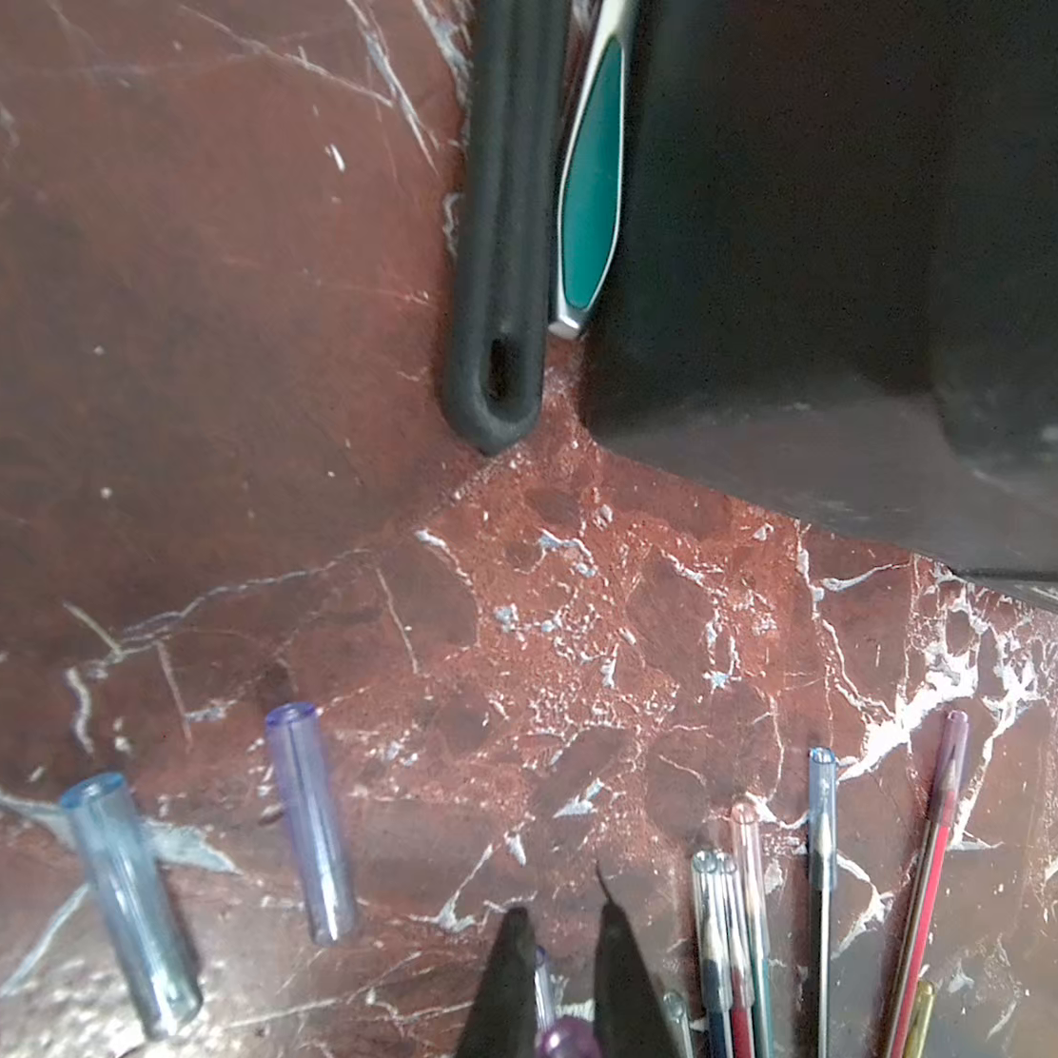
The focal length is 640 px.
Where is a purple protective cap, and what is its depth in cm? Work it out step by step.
Location: (294, 743)
Opposite edges: (286, 704), (335, 942)
Size in the image = √((335 - 286)² + (942 - 704)²) = 243 px
True size ≈ 5.0 cm
Depth = focal length × true size / size in the image = 640 × 5.0 / 243 = 13.2 cm
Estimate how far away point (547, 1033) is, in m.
0.089
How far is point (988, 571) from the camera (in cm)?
25.8
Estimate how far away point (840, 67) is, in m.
0.111
